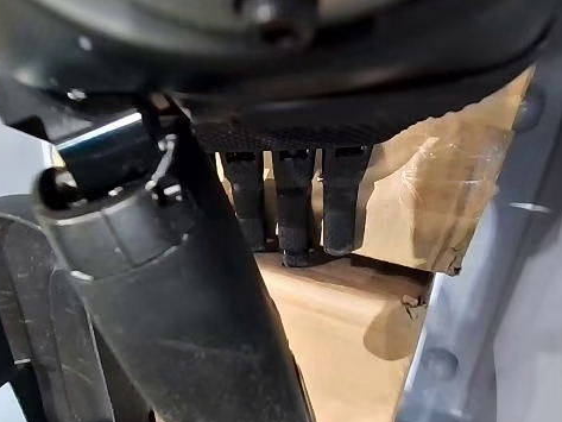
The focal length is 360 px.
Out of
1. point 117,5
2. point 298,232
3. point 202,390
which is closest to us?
point 117,5

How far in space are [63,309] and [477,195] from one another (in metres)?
0.270

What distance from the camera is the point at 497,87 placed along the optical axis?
0.065 metres

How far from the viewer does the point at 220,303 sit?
0.061 metres

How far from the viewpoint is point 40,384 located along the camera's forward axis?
286mm

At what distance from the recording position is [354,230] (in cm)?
14.1

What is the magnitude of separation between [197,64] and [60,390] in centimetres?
33.9

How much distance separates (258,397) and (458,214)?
0.409 feet

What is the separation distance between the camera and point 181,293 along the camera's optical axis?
5.8 centimetres

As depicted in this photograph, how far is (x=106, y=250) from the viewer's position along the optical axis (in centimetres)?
5.3

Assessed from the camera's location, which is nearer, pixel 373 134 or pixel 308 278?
pixel 373 134

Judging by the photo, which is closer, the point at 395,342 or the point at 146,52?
the point at 146,52

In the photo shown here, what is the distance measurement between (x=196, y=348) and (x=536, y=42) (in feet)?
0.242

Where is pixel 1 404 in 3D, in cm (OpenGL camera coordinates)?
(-23.5, -16.2, -26.9)

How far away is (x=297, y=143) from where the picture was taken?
0.265 feet

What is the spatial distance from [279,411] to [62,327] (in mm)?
254

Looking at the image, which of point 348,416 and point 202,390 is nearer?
point 202,390

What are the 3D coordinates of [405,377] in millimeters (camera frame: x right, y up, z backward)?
(60, -80, -169)

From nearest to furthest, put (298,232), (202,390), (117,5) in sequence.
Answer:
(117,5) → (202,390) → (298,232)

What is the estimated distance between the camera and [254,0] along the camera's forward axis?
1.74 inches

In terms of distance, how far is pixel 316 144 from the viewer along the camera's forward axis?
82 millimetres

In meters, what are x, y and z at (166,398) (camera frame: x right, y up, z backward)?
(-0.022, -0.036, -0.064)

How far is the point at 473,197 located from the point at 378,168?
40mm
